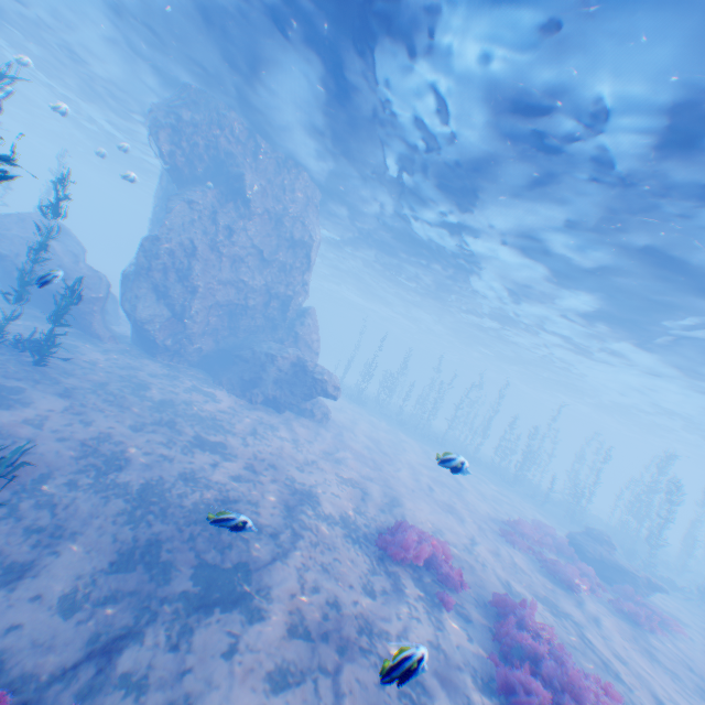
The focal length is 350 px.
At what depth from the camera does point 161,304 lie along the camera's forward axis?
658 inches

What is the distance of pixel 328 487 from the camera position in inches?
470

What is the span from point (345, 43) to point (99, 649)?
1484 cm

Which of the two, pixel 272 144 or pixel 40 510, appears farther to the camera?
pixel 272 144

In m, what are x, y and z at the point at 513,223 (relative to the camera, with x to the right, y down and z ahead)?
(7.14, -5.73, 15.59)

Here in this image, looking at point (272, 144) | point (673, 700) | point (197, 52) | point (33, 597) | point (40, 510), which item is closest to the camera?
point (33, 597)

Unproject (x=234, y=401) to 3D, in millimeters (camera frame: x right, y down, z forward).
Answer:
(-5480, 2268, 16312)

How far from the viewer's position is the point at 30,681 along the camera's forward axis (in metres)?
4.23

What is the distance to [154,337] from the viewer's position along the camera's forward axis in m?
16.8

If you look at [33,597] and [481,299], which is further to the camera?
[481,299]

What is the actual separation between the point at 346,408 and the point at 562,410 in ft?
217

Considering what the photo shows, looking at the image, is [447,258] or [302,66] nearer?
[302,66]

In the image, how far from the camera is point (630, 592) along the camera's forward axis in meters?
15.4

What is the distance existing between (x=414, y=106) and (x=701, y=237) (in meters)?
10.2

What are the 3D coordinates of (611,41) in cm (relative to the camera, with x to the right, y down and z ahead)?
(543, -651, 738)

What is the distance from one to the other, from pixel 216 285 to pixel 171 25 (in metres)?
10.2

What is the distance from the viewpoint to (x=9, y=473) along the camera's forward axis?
655 centimetres

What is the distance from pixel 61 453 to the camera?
7715 millimetres

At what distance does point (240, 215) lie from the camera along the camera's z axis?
18266 millimetres

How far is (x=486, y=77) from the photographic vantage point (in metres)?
9.50

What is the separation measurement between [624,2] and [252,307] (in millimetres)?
17617

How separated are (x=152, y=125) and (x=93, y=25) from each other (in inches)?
193

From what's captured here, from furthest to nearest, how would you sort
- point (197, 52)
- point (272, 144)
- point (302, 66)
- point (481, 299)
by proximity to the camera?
point (481, 299), point (272, 144), point (197, 52), point (302, 66)
